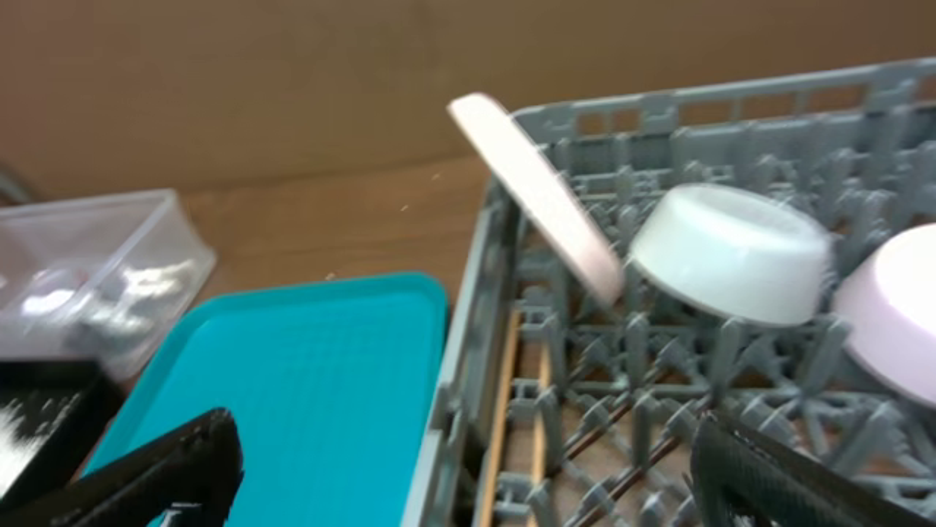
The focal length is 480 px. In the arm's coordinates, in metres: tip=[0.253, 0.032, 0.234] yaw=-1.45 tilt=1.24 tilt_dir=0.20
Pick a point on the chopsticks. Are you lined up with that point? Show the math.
Chopsticks: at (499, 422)
Spot straight below the gripper: below the picture
Offset right in the picture ≈ -0.023 m
Offset up in the picture ≈ 0.116 m
Picture right, in the arm's axes = (cos(yaw), sin(yaw)) = (cos(-1.45), sin(-1.45)) = (0.121, -0.993)
Picture up, in the arm's axes = (-sin(yaw), cos(yaw)) = (0.993, 0.121)
Move = offset right · picture right + offset up · picture up = -0.023 · (0.121, -0.993) + 0.116 · (0.993, 0.121) = (0.112, 0.037) m
New position = tip + move = (0.253, 0.032) + (0.112, 0.037) = (0.365, 0.069) m
Distance to move = √(0.112² + 0.037²) = 0.118 m
Lined up (within 0.02 m)? 0.118 ≥ 0.02, so no
